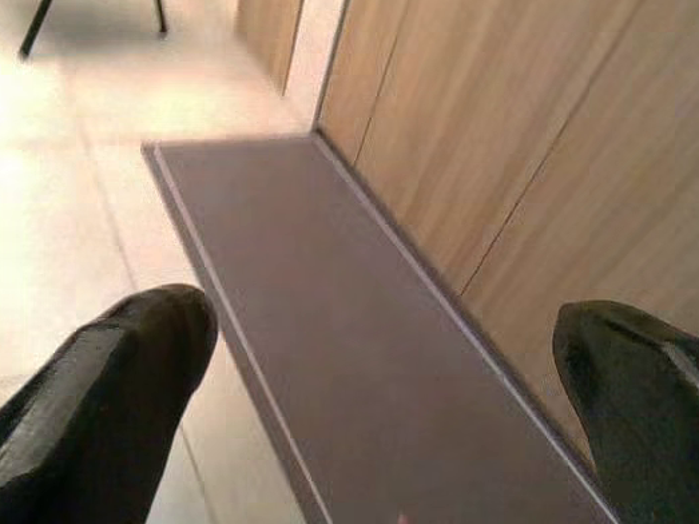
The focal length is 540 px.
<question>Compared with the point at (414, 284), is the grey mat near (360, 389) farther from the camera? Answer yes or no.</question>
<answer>No.</answer>
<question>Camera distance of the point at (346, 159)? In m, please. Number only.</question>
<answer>1.436</answer>
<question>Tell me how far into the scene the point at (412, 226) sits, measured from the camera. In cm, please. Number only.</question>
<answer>124.9</answer>
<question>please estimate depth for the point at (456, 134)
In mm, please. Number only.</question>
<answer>1069</answer>
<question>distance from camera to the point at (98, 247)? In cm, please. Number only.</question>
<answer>103.9</answer>
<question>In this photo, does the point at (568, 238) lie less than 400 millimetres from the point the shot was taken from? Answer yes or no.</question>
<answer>No.</answer>
